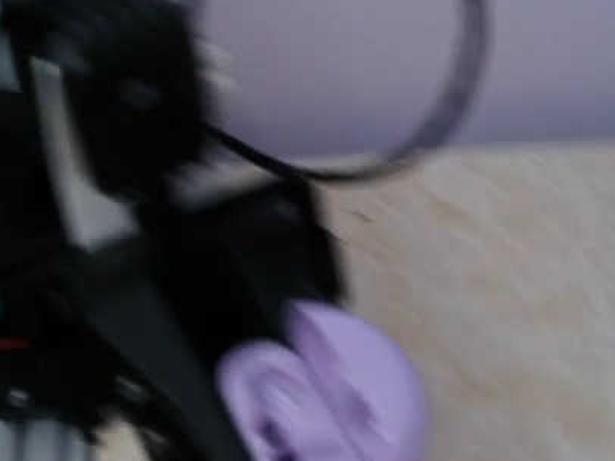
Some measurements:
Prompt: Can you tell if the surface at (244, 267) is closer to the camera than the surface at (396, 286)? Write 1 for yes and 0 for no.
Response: 1

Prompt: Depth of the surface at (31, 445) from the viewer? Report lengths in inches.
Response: ~19.1 inches

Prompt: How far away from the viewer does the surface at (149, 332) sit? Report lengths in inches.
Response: ~7.9 inches

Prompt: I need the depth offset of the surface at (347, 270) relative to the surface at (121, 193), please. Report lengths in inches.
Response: ~16.6 inches

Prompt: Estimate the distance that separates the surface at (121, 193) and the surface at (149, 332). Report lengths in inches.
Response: ~1.5 inches

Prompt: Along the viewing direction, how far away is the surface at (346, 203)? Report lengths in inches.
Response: ~27.2 inches

